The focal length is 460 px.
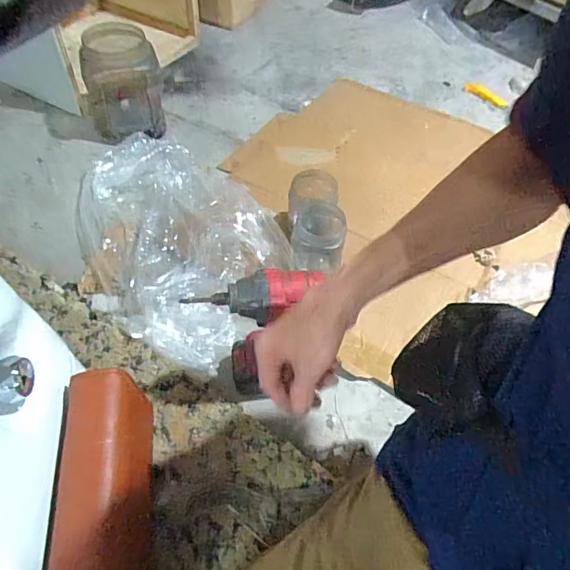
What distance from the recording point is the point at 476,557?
0.37 m

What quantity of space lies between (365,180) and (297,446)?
641 millimetres

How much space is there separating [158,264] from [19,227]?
1.014ft

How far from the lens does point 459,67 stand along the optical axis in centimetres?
143.0

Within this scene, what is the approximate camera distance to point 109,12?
1538 mm

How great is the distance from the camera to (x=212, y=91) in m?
1.29

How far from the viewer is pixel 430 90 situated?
1.32 metres

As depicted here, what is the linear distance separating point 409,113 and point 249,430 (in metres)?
0.98

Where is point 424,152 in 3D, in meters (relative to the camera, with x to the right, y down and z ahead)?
(0.351, -0.334, 1.147)

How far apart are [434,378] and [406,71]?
1.23 meters

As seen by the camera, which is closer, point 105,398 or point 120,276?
point 105,398

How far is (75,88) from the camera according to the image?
1158 millimetres

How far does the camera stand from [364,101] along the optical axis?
4.149 feet

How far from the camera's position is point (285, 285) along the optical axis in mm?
560

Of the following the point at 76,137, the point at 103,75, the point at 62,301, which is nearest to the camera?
the point at 62,301

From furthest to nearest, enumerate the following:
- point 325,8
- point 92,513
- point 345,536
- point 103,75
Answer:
point 325,8
point 103,75
point 92,513
point 345,536

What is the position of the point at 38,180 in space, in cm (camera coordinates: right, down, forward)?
(-56.0, -23.7, 103.3)

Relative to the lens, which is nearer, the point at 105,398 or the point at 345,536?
the point at 345,536

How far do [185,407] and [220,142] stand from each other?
2.312ft

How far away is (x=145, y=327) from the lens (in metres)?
0.75

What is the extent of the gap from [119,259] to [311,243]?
38.0 cm

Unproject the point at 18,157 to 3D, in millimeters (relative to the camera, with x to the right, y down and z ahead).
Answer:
(-620, -297, 1061)

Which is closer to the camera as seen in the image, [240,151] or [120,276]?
[120,276]
